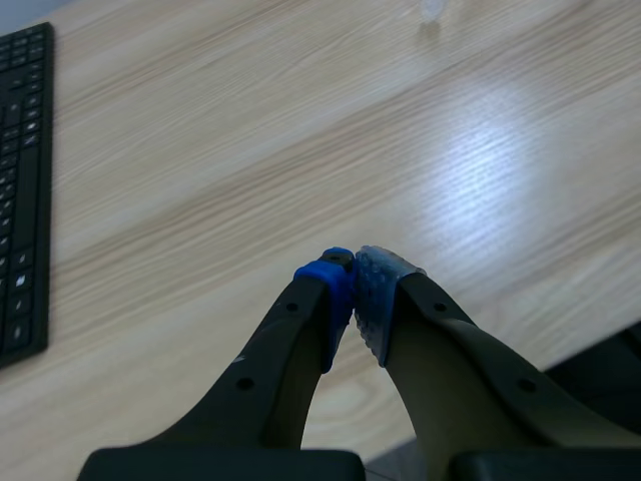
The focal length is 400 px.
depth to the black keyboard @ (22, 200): 31 cm
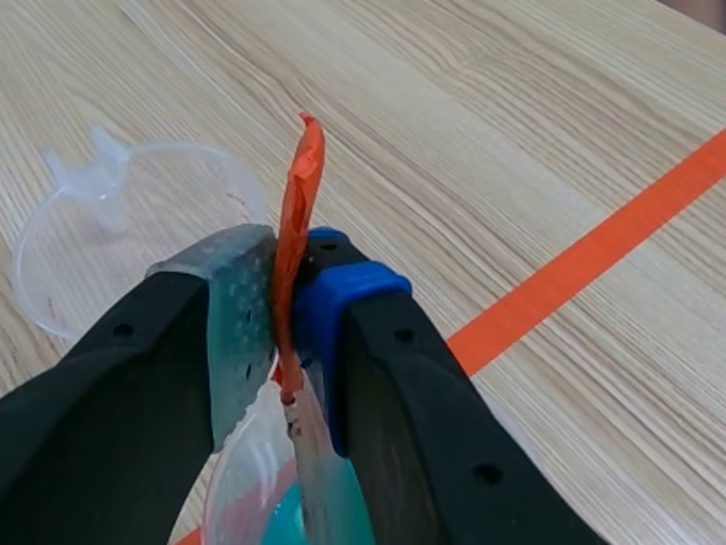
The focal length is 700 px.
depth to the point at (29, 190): 39 cm
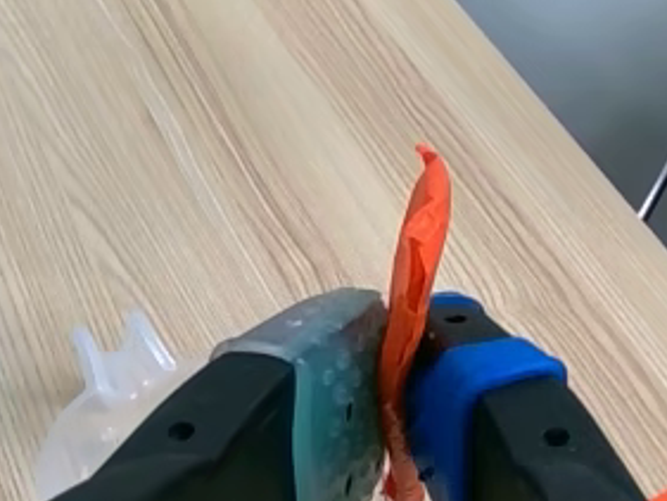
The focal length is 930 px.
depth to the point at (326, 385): 11 cm
